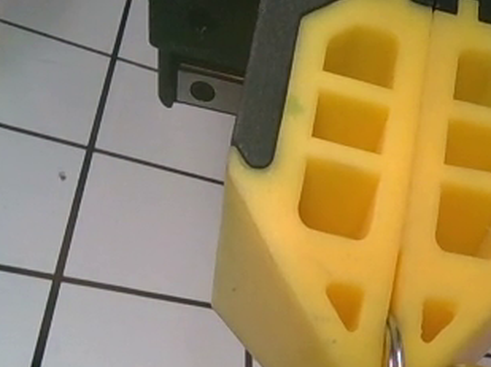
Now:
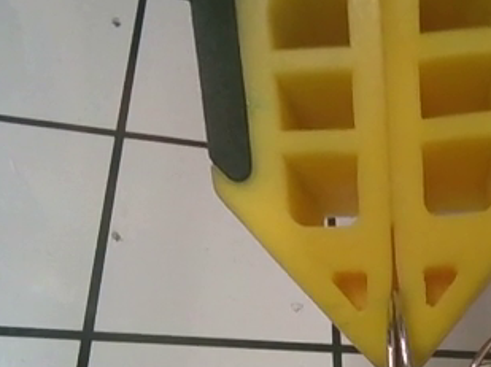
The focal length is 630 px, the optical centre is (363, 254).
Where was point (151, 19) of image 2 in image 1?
[94, 176]
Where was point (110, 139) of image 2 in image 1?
[47, 281]
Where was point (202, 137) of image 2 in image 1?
[134, 284]
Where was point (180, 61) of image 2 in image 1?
[118, 214]
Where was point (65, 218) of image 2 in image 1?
out of view
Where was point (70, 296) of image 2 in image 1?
out of view
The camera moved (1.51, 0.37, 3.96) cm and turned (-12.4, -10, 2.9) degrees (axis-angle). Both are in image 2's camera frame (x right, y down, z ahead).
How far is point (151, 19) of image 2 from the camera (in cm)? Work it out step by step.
In image 1: (94, 176)
Lens distortion: small
Without the rotation = (94, 176) rotated by (12.4, 10, -2.9) degrees = (200, 51)
Disparity in x = 200 - 151 = 49 px
Pixels from centre = 200 - 363 = -163 px
Depth = (focal length * move right - pixels from centre * move ahead) / disparity = (630 * 1.51 - (-163) * 3.96) / 49 = (951.3 - (-645.48)) / 49 = 1596.78 / 49 = 32.6 cm
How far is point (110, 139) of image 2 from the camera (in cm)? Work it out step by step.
In image 1: (47, 281)
Lens distortion: small
Without the rotation = (47, 281) rotated by (12.4, 10, -2.9) degrees = (171, 159)
Disparity in x = 171 - 110 = 61 px
Pixels from centre = 171 - 363 = -192 px
Depth = (focal length * move right - pixels from centre * move ahead) / disparity = (630 * 1.51 - (-192) * 3.96) / 61 = (951.3 - (-760.32)) / 61 = 1711.62 / 61 = 28.1 cm
